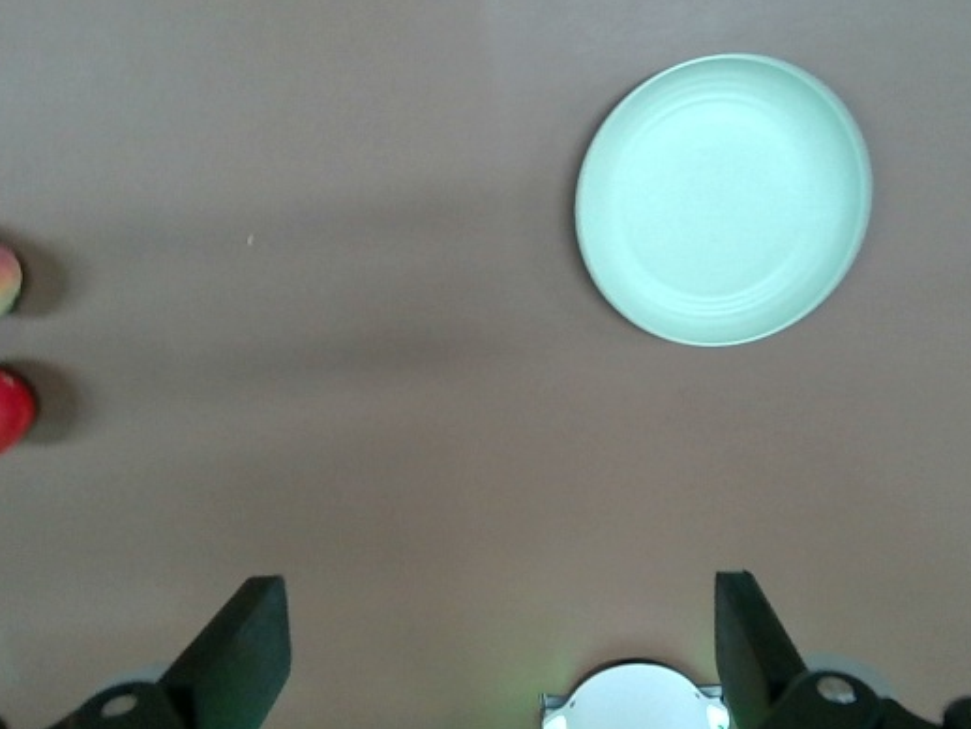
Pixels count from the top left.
For the plate, the width is 22.7 centimeters.
The plate has a depth from the camera of 57.3 centimeters.
